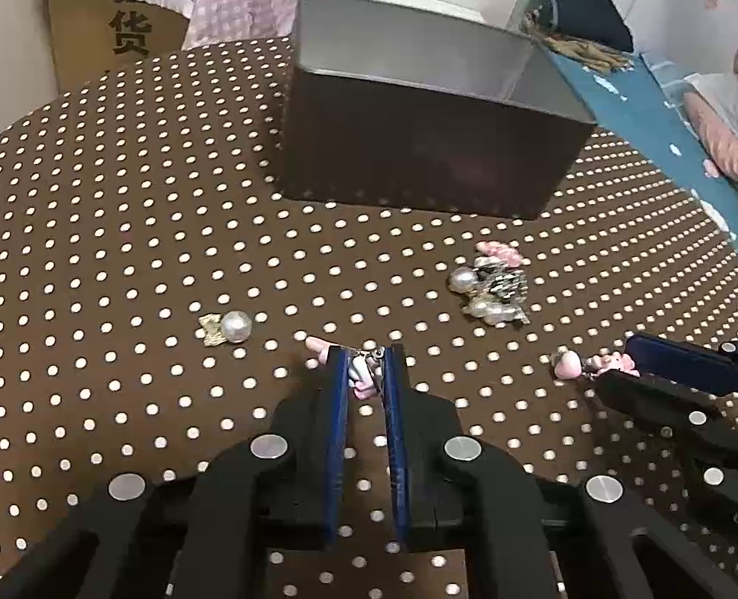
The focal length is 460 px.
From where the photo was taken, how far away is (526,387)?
7.14 inches

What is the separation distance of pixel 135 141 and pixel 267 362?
140mm

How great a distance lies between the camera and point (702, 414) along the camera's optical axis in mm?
134

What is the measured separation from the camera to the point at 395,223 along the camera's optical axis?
21.6 cm

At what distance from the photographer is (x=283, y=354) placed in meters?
0.167

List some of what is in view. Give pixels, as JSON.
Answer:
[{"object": "small pink clip", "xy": [361, 378]}]

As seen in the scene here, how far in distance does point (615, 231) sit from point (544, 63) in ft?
0.370

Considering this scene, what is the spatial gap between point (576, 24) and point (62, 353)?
1469mm

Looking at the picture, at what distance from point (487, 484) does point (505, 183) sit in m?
0.175

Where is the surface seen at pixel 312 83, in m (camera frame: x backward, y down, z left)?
(-0.159, -0.081, 0.021)

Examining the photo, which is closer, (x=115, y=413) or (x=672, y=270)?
(x=115, y=413)

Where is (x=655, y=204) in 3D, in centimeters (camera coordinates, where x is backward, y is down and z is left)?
(-29.0, -6.5, -21.4)

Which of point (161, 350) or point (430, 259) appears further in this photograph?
point (430, 259)

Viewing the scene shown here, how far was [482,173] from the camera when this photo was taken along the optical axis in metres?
0.207

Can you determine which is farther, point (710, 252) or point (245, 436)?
point (710, 252)

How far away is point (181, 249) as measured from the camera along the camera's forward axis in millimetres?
180

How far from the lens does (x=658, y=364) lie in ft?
0.574

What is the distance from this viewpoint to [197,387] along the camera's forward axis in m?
0.151
